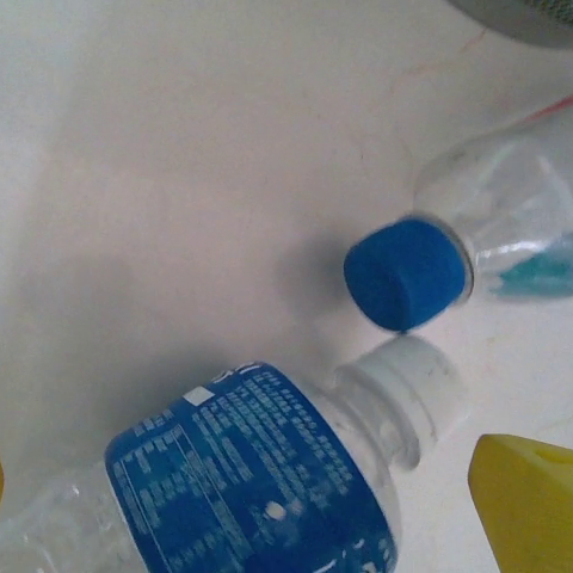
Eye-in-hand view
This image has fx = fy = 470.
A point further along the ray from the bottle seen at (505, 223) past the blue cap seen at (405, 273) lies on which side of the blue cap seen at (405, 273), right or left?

left

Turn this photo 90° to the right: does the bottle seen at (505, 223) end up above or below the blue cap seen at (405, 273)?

below

